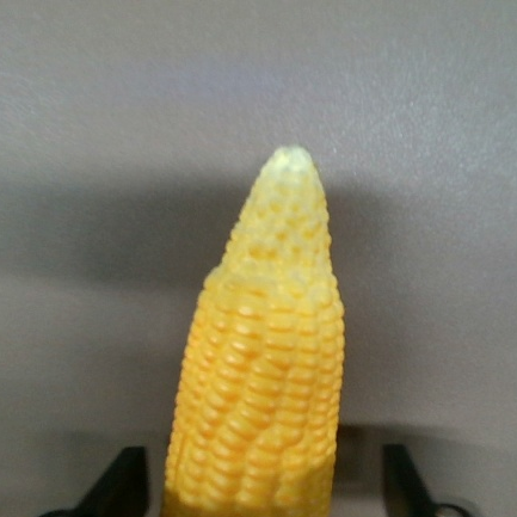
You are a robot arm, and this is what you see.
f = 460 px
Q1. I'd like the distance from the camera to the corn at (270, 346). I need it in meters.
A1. 0.105 m.

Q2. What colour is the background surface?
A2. The background surface is grey.

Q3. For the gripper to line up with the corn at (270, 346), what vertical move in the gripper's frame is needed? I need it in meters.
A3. 0.053 m up.

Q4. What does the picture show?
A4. The picture shows a yellow ear of corn, pointing upward, against a plain grey surface.

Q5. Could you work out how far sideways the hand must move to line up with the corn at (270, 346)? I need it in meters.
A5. 0.004 m right.

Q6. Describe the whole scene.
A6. A yellow ear of corn with a paler, tapered tip stands out against a plain grey surface, with its lower end cut off by the bottom of the photo. Dark, blurry gripper fingertips show at the bottom on either side of it. Soft shadows fall across the surface behind.

